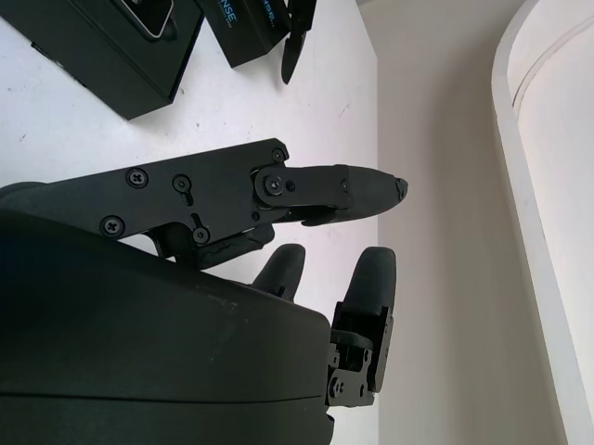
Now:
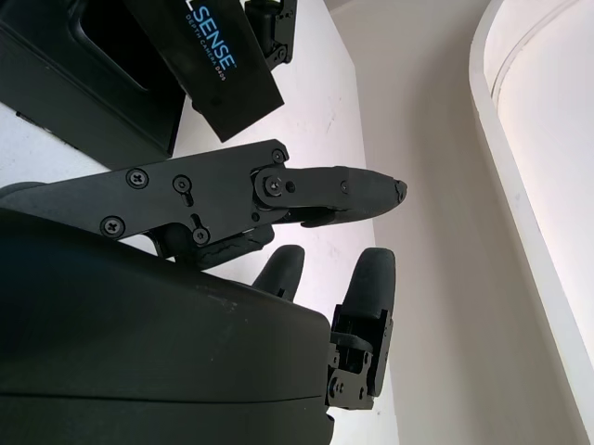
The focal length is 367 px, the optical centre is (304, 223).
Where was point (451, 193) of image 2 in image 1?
[460, 193]
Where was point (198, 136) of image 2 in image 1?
[205, 97]
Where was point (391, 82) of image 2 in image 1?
[412, 78]
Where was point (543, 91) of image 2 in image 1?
[567, 100]
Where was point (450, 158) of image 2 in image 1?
[463, 159]
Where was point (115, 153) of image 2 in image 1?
[120, 94]
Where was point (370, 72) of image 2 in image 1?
[393, 67]
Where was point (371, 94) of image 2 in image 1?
[391, 88]
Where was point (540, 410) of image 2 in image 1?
[523, 414]
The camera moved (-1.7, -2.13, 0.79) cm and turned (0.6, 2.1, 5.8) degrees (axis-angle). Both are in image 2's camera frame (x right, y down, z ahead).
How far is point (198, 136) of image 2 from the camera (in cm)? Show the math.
Same point in image 1: (205, 97)
Lens distortion: small
Corrected for the turn = (205, 97) rotated by (-0.6, -2.1, -5.8) degrees = (179, 111)
Shift in y = 111 - 136 = -25 px
Pixels from centre = 111 - 223 = -112 px
Depth = (focal length * move down - pixels from centre * move ahead) / shift = (367 * (-2.13) - (-112) * 0.79) / (-25) = (-781.71 - (-88.48)) / (-25) = -693.23 / (-25) = 27.7 cm
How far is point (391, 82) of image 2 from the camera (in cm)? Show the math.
Same point in image 1: (412, 78)
Lens distortion: small
Corrected for the turn = (412, 78) rotated by (-0.6, -2.1, -5.8) degrees = (382, 74)
Shift in x = 382 - 391 = -9 px, too small to triangulate
Depth: about 83.6 cm
